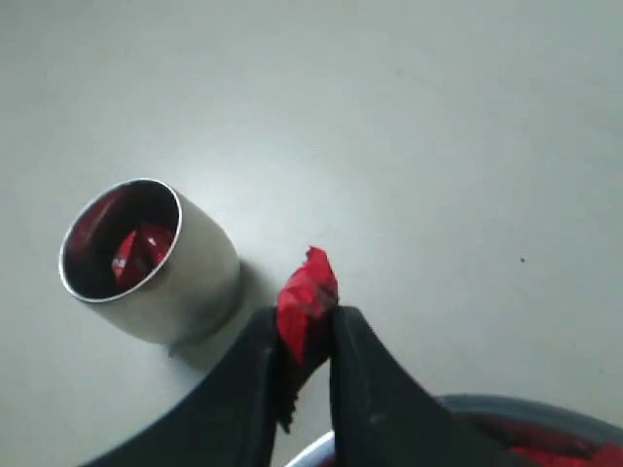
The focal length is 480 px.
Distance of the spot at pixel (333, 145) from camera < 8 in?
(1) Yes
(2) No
2
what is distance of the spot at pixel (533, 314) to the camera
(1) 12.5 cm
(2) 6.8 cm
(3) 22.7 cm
3
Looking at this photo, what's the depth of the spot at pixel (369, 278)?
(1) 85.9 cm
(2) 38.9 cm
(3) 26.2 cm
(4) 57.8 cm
3
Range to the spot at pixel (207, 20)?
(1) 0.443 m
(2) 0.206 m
1
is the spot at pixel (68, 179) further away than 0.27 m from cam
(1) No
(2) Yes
2
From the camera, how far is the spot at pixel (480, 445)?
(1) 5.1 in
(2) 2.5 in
2
